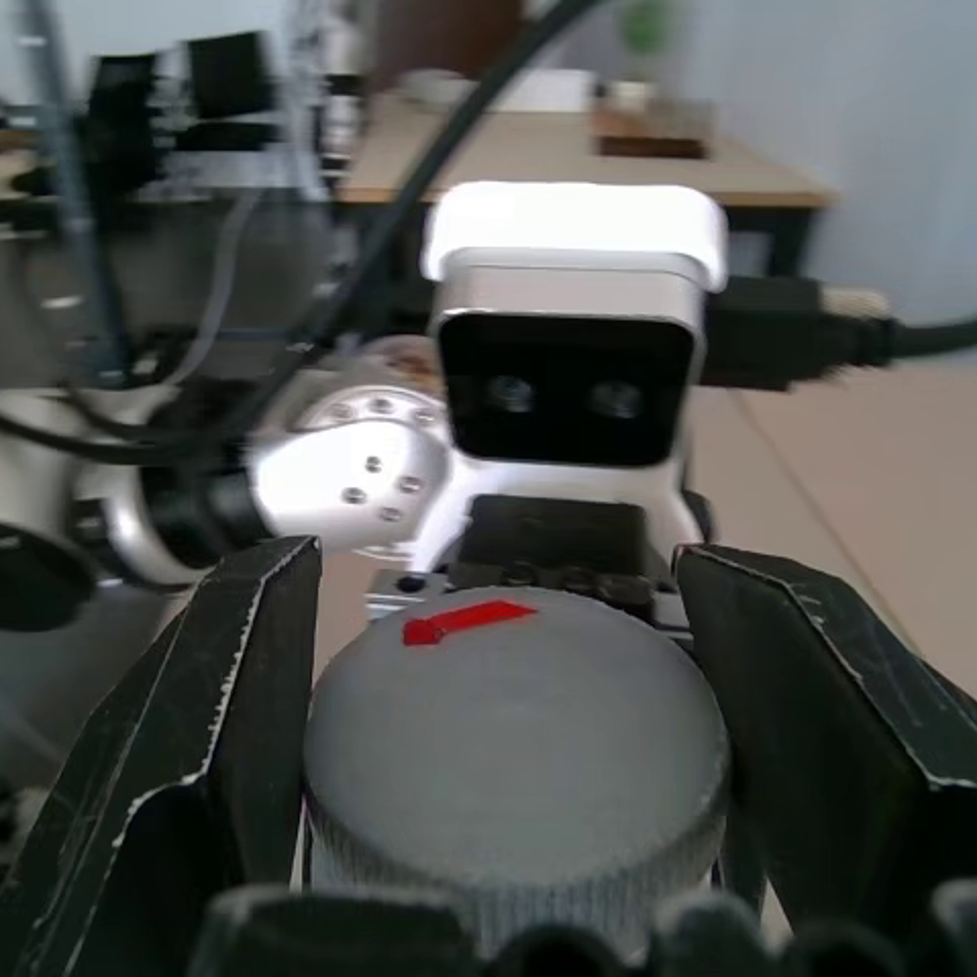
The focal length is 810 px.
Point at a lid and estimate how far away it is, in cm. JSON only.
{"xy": [510, 765], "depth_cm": 8.2}
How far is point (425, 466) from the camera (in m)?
0.219
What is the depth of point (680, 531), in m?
0.168
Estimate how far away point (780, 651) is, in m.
0.077
